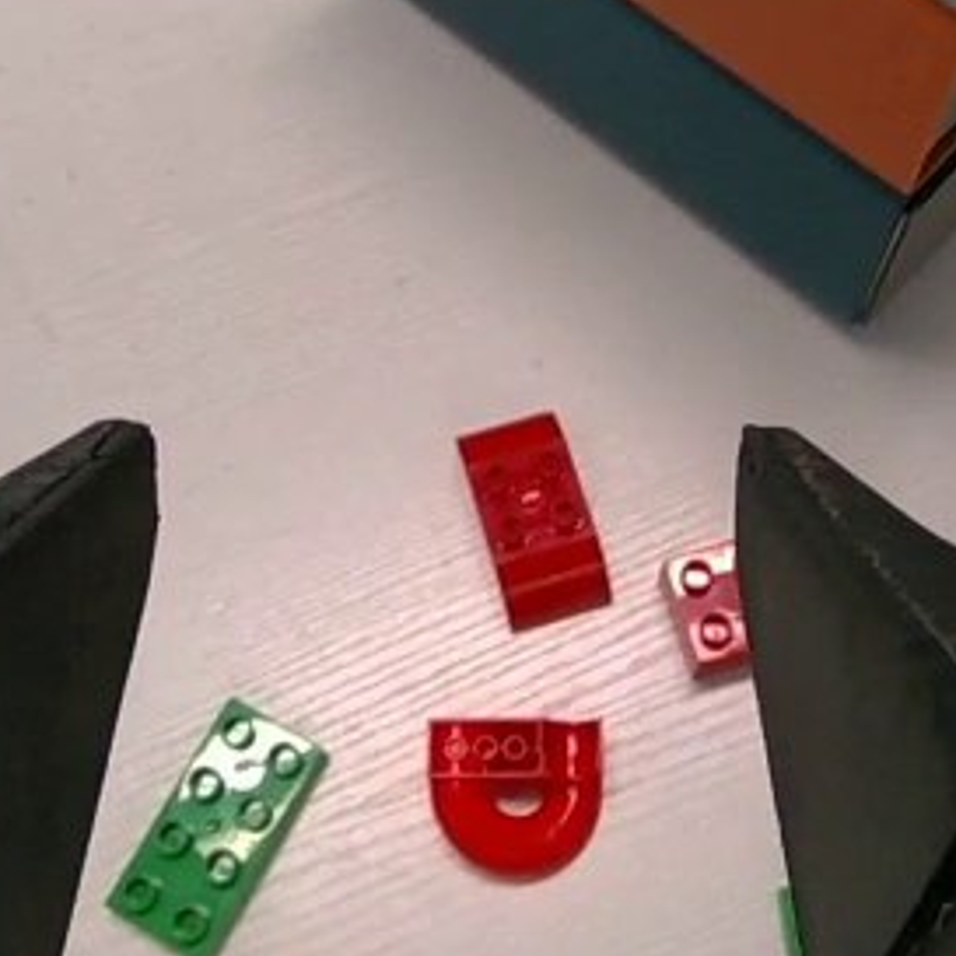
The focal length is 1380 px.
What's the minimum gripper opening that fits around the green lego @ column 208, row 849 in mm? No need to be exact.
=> approx. 33 mm
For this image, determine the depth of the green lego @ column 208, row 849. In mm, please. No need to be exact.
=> approx. 373 mm
